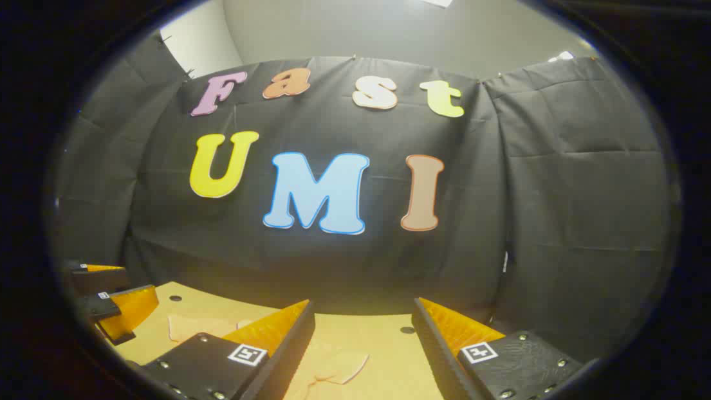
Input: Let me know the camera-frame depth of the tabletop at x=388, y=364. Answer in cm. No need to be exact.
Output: 34 cm.
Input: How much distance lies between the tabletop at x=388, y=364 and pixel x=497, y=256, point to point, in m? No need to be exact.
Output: About 0.58 m apart.
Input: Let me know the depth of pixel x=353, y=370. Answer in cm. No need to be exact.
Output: Its depth is about 31 cm.
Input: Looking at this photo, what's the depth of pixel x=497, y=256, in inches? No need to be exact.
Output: 24 in or so.
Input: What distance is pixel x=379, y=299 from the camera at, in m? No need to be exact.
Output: The camera is 0.66 m from pixel x=379, y=299.
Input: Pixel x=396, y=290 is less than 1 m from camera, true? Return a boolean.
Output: true
